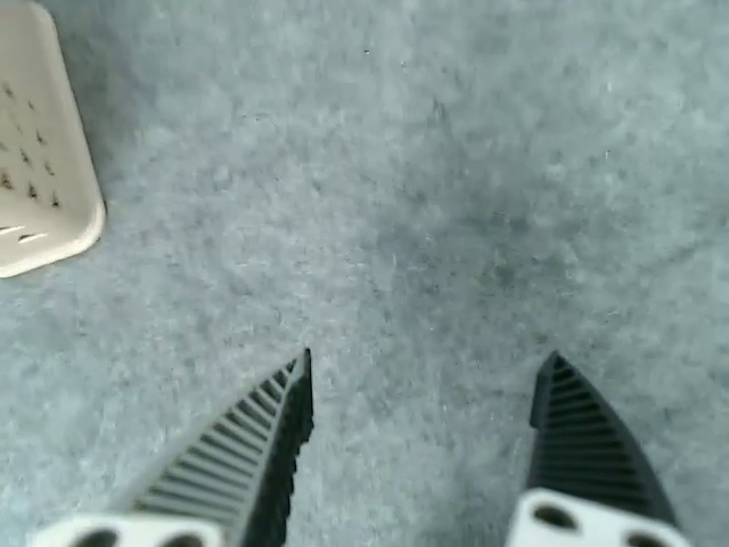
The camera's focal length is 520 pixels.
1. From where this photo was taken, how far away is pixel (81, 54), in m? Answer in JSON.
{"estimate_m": 0.236}
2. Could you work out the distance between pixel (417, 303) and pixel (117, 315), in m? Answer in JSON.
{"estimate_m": 0.135}
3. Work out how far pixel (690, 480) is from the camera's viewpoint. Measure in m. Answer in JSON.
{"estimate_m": 0.221}
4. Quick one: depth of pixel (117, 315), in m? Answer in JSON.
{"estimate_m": 0.235}
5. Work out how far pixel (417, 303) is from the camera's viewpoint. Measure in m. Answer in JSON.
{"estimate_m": 0.228}
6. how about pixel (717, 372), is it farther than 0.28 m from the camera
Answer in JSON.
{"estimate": false}
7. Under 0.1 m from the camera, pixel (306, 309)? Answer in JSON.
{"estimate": false}
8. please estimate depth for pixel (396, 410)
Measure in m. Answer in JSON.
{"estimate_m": 0.228}
